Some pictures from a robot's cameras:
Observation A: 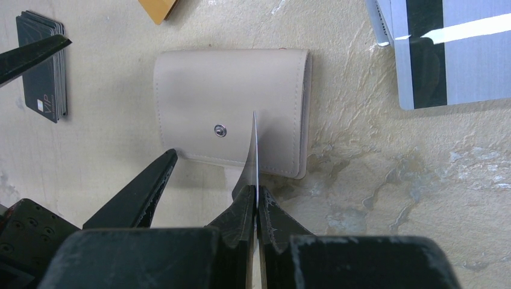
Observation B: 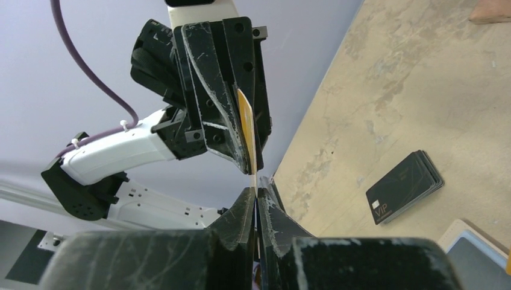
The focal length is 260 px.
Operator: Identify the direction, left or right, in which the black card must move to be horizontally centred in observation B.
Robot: Left
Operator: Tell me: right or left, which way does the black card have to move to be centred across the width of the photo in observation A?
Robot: Right
